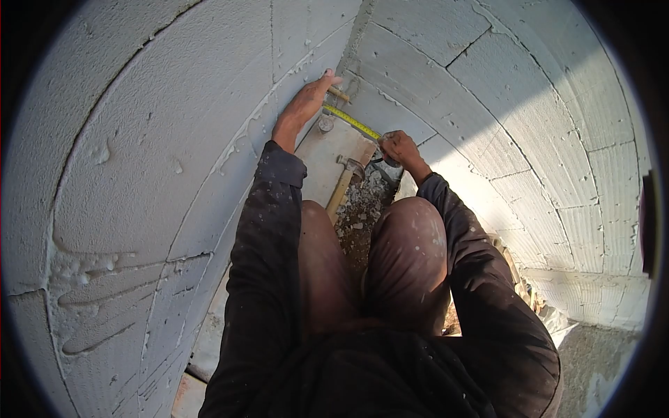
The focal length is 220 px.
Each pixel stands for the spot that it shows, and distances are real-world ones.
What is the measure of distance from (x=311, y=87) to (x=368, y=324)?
44.3cm

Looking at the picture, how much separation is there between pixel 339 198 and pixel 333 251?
361 millimetres

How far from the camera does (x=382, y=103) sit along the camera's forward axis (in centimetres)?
57.1

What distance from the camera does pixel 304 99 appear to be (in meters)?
0.327

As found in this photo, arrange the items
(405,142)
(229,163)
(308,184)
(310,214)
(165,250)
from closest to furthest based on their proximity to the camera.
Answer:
(165,250) < (229,163) < (310,214) < (405,142) < (308,184)

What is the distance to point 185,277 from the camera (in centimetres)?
31.5

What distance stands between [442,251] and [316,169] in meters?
0.522

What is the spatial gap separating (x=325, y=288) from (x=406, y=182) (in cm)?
53.3

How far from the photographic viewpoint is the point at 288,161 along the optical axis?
319 millimetres

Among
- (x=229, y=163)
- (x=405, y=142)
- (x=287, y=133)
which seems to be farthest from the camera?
(x=405, y=142)

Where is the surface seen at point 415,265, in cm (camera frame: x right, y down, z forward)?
(14.9, 7.0, 34.6)

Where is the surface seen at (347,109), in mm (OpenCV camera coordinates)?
(62, -411, 682)

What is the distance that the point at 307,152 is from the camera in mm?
728

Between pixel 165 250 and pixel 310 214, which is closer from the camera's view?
pixel 165 250

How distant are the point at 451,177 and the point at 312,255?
2.209ft

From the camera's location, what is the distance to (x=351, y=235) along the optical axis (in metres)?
0.760

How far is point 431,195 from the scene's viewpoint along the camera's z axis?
15.61 inches

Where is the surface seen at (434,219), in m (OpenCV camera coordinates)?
(0.184, -0.009, 0.345)

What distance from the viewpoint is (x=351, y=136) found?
76.0 centimetres

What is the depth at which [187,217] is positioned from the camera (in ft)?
0.795

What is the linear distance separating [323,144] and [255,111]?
0.505m

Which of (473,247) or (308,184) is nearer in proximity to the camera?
(473,247)

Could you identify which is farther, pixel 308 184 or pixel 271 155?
pixel 308 184
